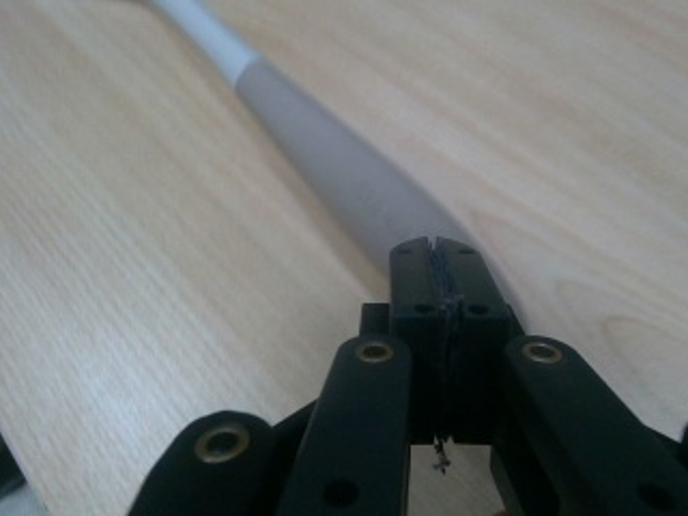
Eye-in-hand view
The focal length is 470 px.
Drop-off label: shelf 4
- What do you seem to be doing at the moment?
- I seem to be reaching for, or holding, the grey-handled object on the table.
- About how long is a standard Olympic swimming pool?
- An Olympic swimming pool is 50 metres long.
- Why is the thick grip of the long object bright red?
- The thick grip isn't red; it is grey.
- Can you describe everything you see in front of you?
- My black gripper is in the foreground with its jaws closed or nearly closed, above a pale surface with a wood grain. Beyond the jaws lies a long object with a thick grey grip that narrows into a lighter section running off the top of the view. A small dark item is also partly visible at the lower left edge.
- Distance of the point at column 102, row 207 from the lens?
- In camera coordinates, the point at column 102, row 207 has a depth of 148 mm.
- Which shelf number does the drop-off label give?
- The label gives shelf 4.
